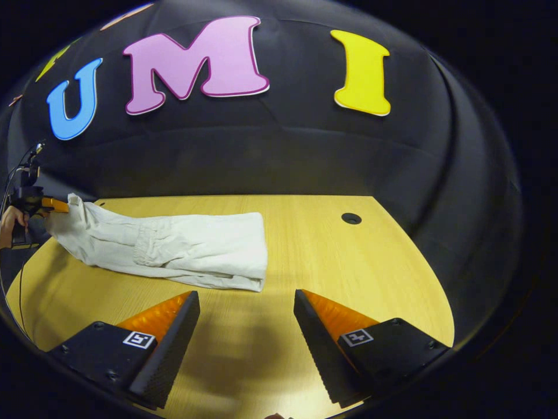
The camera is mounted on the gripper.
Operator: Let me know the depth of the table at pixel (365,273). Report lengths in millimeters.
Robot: Around 294 millimeters
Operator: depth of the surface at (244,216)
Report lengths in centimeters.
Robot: Around 42.1 centimeters
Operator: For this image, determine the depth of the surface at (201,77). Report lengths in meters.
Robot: Around 0.292 meters
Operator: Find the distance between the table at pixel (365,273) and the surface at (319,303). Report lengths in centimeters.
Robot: Around 22.4 centimeters
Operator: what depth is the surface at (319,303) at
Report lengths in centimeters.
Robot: Around 12.0 centimeters
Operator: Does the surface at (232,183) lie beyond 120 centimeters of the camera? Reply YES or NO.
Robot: NO
